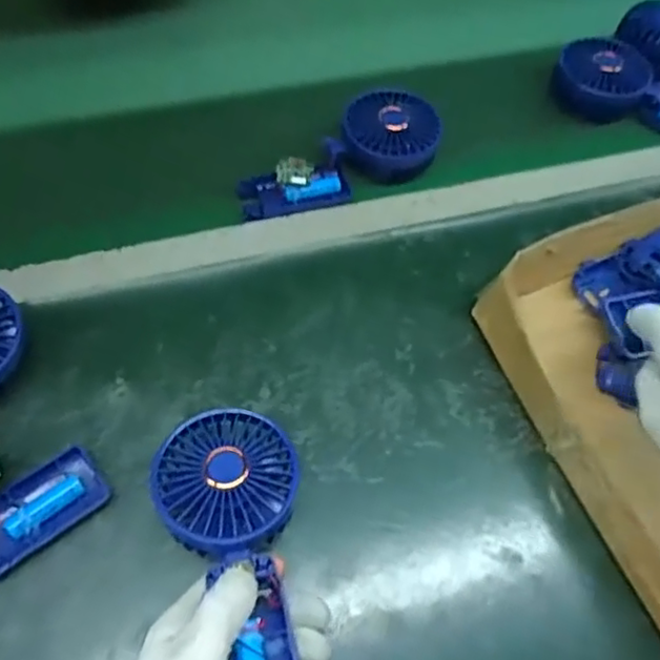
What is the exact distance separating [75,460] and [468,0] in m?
0.77

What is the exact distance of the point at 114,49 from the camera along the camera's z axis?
780 millimetres

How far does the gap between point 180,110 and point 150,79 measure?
0.633 feet

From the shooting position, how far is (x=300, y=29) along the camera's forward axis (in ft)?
2.67

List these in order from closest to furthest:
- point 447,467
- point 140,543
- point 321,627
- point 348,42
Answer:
1. point 321,627
2. point 140,543
3. point 447,467
4. point 348,42

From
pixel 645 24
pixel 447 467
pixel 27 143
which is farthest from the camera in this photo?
pixel 645 24

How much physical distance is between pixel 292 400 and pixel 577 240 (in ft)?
0.81

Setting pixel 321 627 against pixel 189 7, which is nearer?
pixel 321 627

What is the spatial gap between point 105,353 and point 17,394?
6.5 cm

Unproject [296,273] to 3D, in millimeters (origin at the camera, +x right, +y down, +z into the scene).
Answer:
(-27, -46, 509)

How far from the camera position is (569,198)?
0.57 m

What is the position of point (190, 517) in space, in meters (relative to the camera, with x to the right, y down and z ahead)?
(-0.083, 0.109, 0.387)

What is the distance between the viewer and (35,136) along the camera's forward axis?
1.918ft

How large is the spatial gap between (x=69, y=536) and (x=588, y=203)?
1.589 feet

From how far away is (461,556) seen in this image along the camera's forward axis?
16.96 inches

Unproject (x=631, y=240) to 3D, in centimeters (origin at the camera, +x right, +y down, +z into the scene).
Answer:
(24.1, -7.4, 52.3)

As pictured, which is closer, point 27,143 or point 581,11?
point 27,143

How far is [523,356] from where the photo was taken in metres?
0.45

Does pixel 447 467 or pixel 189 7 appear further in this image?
pixel 189 7

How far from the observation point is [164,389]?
0.47 metres

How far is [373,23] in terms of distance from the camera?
33.10 inches

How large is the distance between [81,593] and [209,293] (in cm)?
22.0

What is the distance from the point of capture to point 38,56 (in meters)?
0.77
